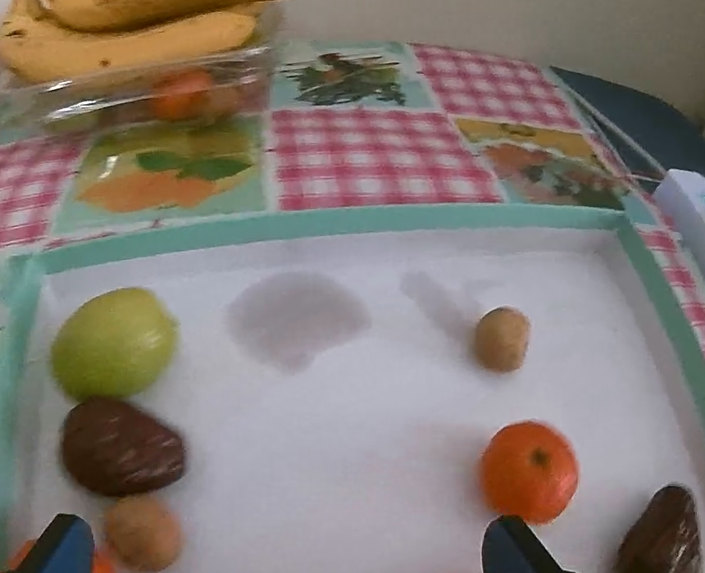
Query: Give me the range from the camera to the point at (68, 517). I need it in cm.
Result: approximately 8.5 cm
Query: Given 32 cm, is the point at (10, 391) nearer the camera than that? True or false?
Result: true
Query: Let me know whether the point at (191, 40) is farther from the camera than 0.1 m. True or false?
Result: true
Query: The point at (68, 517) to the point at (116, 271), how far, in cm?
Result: approximately 13.0 cm
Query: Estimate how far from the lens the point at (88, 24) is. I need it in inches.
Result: approximately 10.2 in
